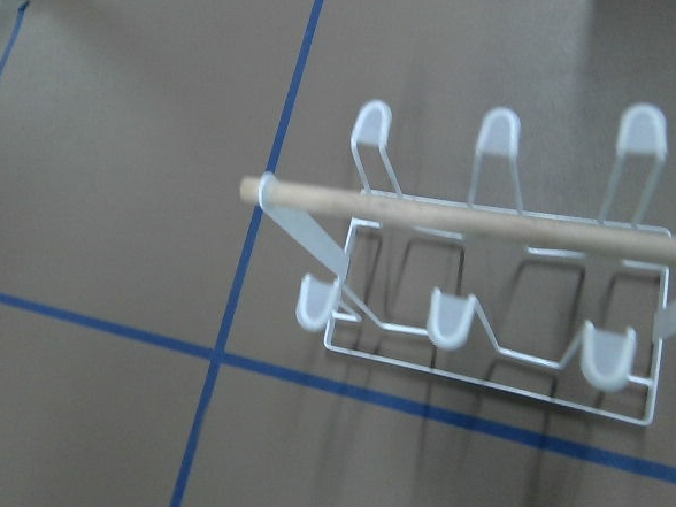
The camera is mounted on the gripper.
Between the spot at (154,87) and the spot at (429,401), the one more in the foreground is the spot at (429,401).
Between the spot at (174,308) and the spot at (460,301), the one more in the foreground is the spot at (460,301).
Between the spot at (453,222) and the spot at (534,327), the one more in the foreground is the spot at (453,222).
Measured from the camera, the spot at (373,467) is 0.40 m away.
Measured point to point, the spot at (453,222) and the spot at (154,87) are 0.43 m apart.
